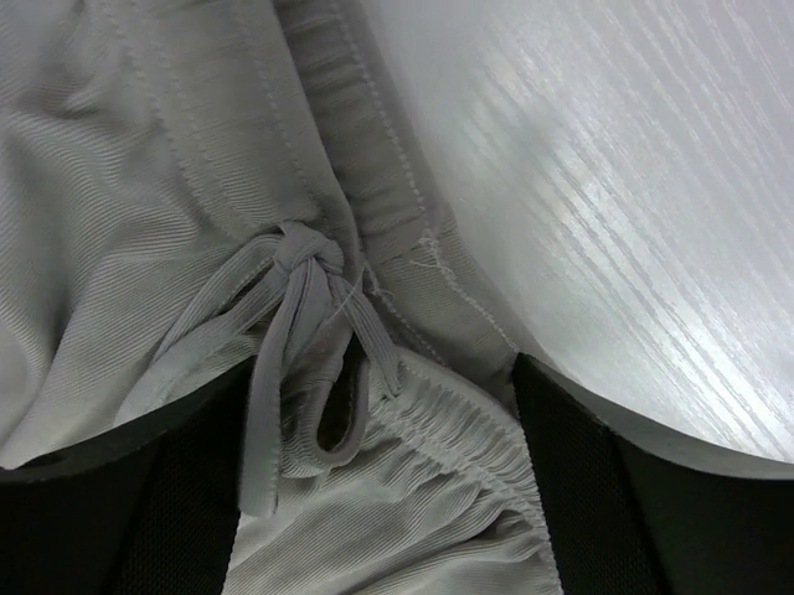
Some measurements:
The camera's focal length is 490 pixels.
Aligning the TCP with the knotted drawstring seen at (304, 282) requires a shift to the left.
